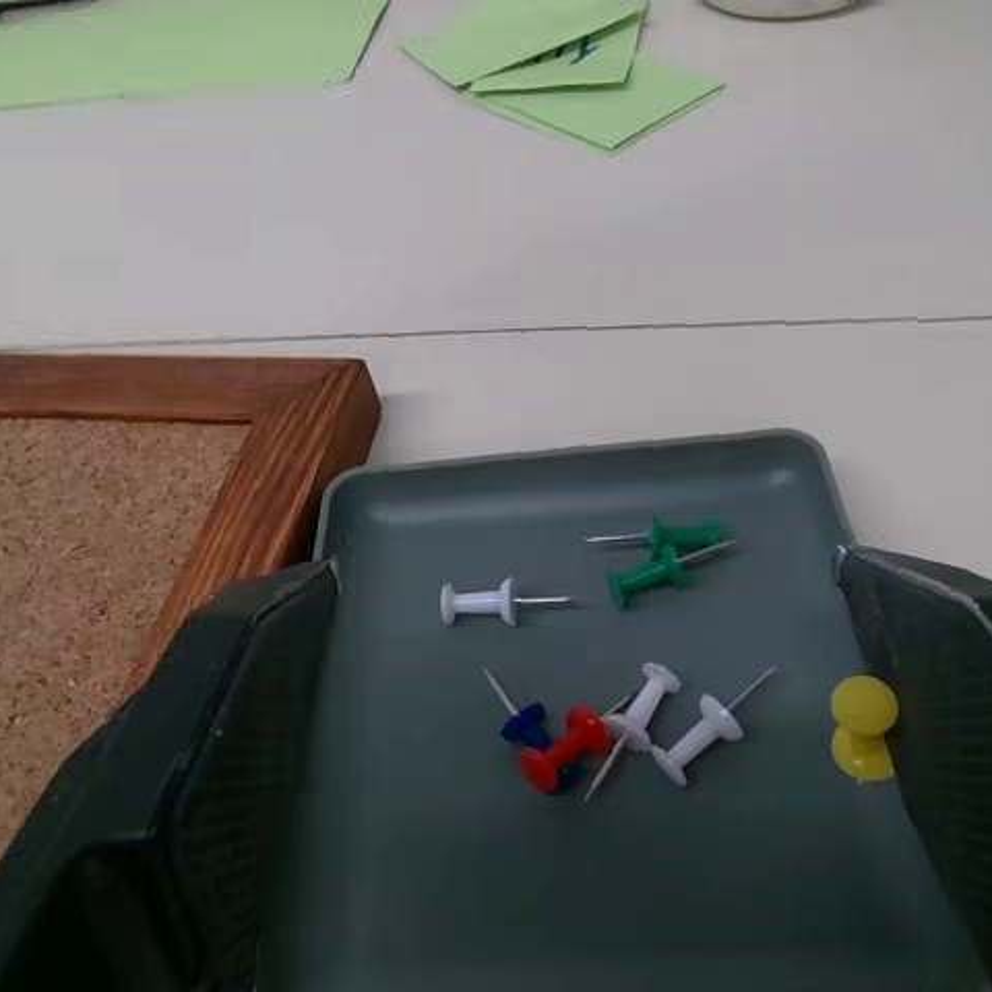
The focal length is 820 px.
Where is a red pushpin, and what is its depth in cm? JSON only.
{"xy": [587, 734], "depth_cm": 14.0}
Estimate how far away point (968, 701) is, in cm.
7.3
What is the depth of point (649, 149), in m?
0.260
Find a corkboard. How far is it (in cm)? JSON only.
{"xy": [36, 552], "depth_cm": 16.1}
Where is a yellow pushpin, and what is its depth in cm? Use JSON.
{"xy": [862, 703], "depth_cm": 8.9}
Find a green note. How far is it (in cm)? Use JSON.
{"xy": [596, 60], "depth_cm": 29.5}
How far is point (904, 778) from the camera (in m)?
0.087
